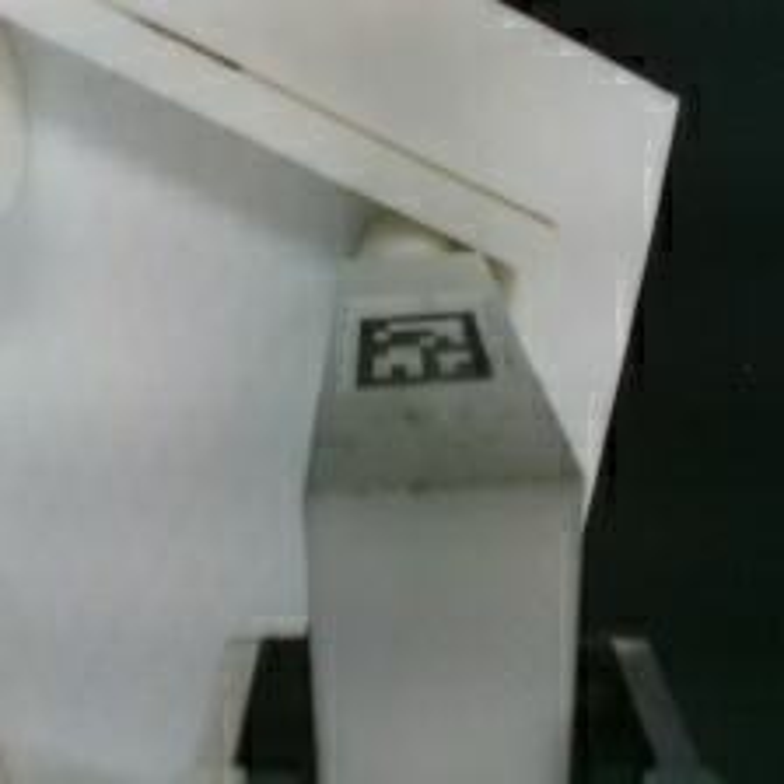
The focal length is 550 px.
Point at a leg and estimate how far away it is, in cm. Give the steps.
Pixel: (435, 491)
Edge pixels: (306, 511), (579, 511)
Size in pixels = 579 − 306 = 273 px
Actual size ≈ 3.0 cm
Depth = focal length × actual size / size in pixels = 550 × 3.0 / 273 = 6.0 cm
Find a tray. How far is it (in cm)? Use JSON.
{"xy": [211, 386], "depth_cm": 15.7}
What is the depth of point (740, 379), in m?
0.163
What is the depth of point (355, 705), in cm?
6.5
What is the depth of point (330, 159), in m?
0.121
